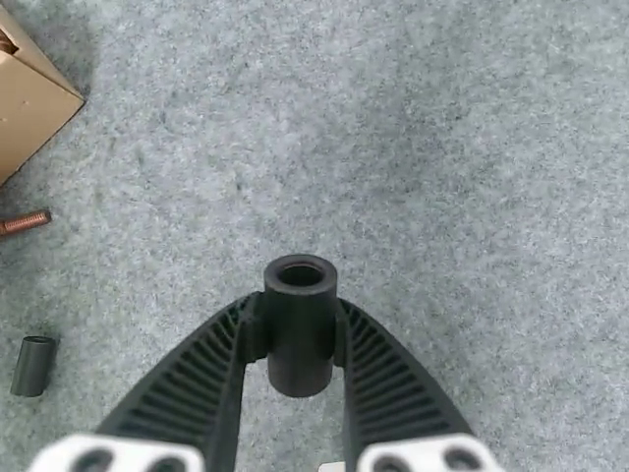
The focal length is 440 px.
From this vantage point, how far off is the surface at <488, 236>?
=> 0.272 meters
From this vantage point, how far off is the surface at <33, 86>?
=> 0.261 meters
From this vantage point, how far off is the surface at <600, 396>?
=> 0.255 meters
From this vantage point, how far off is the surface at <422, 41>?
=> 0.289 meters
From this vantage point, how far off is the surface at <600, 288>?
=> 0.262 meters
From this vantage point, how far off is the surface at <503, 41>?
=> 0.284 meters
